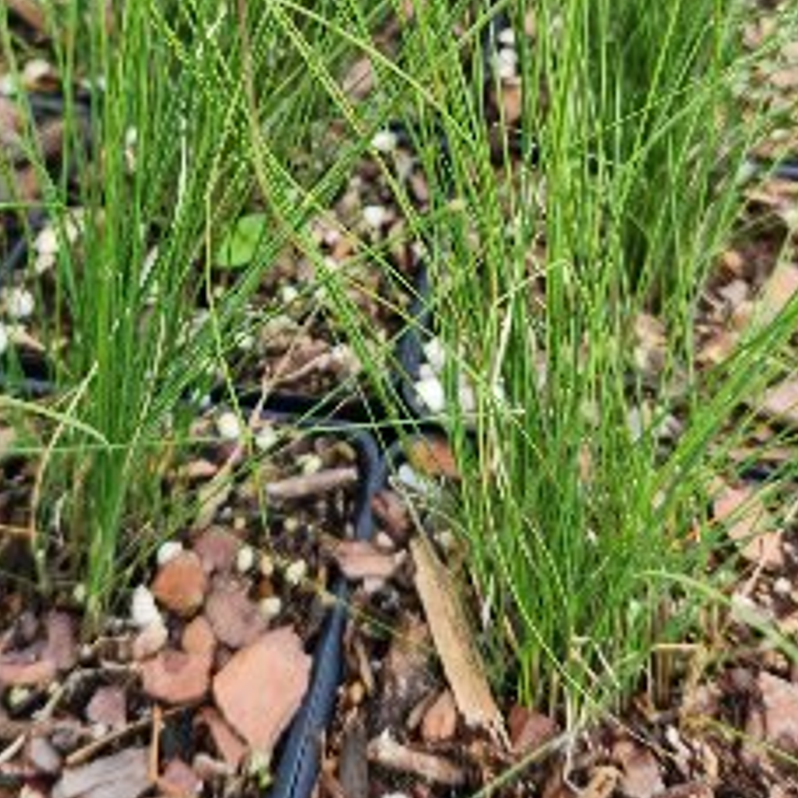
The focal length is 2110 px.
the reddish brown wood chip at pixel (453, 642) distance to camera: 35.4 centimetres
